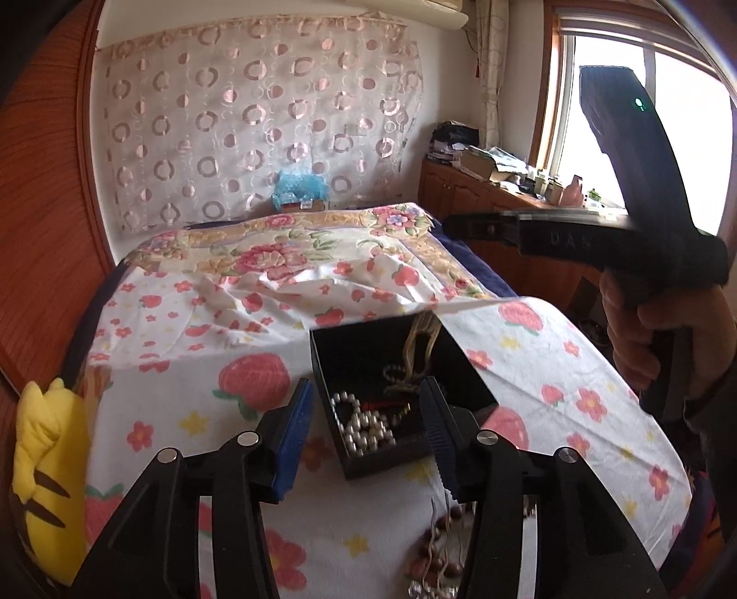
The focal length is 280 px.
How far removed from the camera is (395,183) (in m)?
2.041

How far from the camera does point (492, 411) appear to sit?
205mm

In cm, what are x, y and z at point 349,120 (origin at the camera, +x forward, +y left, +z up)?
(163.0, 12.7, 133.4)

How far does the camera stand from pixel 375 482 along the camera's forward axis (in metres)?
0.202

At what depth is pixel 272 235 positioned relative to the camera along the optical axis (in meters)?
1.135

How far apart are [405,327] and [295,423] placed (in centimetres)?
20.8

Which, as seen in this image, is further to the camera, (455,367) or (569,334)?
(569,334)

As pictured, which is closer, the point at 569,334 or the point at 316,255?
the point at 569,334

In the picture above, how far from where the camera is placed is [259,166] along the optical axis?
1.633 m

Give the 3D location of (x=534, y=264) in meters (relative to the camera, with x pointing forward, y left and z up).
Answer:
(1.324, -0.896, 0.262)

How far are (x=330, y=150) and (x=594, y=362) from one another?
1967 mm

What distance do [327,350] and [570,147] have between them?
6.874 ft

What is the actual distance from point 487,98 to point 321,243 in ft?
5.528

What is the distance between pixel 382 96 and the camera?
1564 mm

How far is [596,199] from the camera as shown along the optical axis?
1102mm

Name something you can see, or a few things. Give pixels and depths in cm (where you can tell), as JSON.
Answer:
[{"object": "yellow plush toy", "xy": [42, 466]}, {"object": "white pearl necklace", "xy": [364, 426]}, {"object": "sheet", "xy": [184, 332], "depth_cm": 62.4}, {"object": "beige bead necklace", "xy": [417, 341]}, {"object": "black jewelry box", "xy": [359, 355], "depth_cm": 28.1}]

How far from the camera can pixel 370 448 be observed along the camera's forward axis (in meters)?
0.211

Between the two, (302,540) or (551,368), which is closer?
(302,540)
